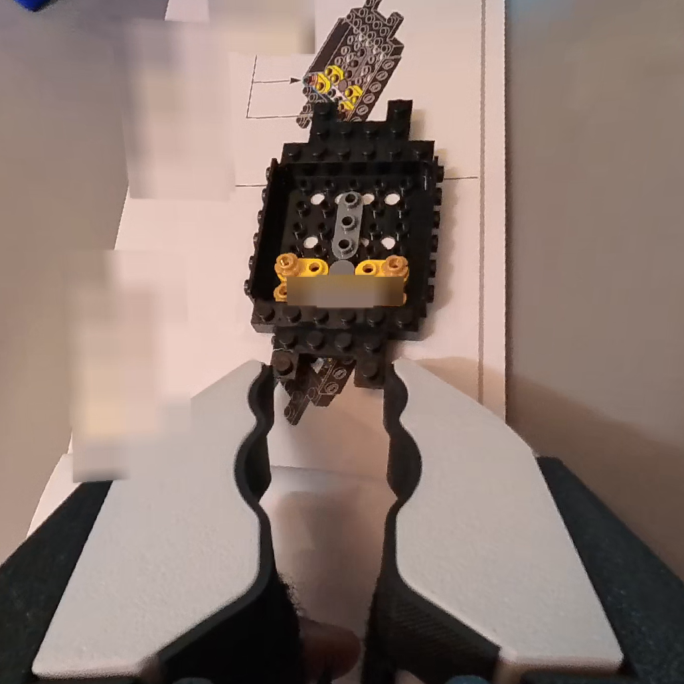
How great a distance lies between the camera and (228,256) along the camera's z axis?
18.0 centimetres

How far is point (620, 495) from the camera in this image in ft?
0.45

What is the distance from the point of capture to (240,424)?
0.10 meters

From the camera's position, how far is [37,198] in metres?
0.20

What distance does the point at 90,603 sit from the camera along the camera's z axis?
0.216 feet

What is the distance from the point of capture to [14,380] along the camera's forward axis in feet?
0.56

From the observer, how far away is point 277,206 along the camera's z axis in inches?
6.99

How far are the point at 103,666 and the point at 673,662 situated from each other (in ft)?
0.22

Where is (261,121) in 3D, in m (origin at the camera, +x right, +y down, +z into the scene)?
(-0.029, -0.077, 0.200)

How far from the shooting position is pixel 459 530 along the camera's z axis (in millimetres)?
78

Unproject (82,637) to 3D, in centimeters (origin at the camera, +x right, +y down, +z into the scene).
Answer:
(-3.2, 3.7, 6.1)

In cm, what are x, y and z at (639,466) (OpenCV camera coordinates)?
(7.7, 3.3, 13.9)

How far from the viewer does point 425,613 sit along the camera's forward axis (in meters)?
0.07
